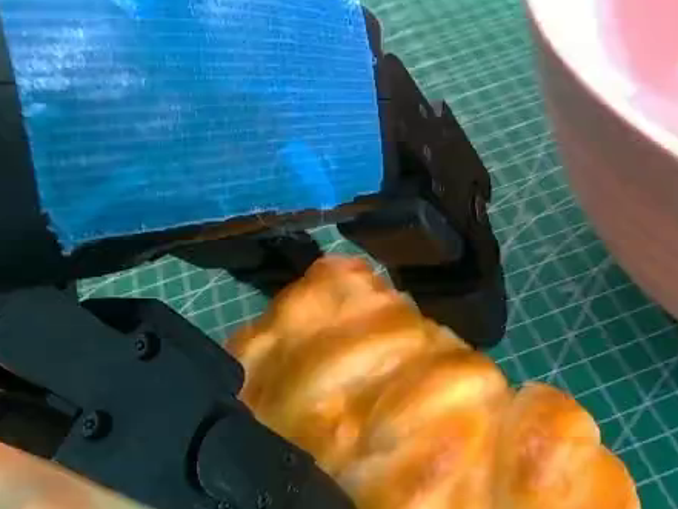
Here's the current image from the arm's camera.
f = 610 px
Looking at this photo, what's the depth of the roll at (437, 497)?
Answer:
12.1 cm.
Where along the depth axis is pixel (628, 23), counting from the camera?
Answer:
19.2 cm.
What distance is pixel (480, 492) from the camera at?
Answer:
12.1 cm.
